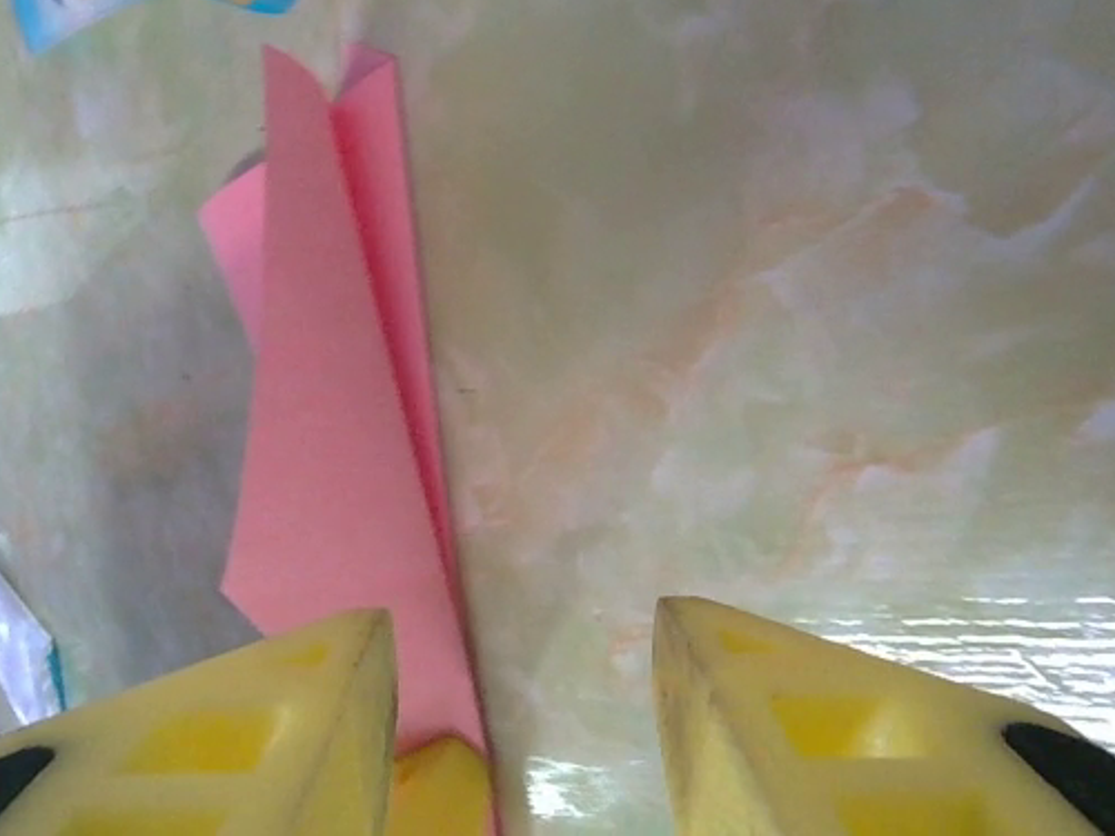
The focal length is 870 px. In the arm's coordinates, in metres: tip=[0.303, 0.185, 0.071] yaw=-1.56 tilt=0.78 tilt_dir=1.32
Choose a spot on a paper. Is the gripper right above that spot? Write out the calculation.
Paper: at (339, 530)
Going straight down, the gripper lands at: (782, 467)
Error right in the picture ≈ -0.086 m
Error up in the picture ≈ -0.032 m
Picture right, in the arm's axes = (cos(yaw), sin(yaw)) = (cos(-1.56), sin(-1.56)) = (0.011, -1.000)
Picture up, in the arm's axes = (-sin(yaw), cos(yaw)) = (1.000, 0.011)
Move = error right · picture right + error up · picture up = -0.086 · (0.011, -1.000) + (-0.032) · (1.000, 0.011) = (-0.033, 0.086) m
New position = tip + move = (0.303, 0.185) + (-0.033, 0.086) = (0.270, 0.271) m
Distance to move = √((-0.033)² + 0.086²) = 0.092 m
Lined up (within 0.02 m)? 0.092 ≥ 0.02, so no
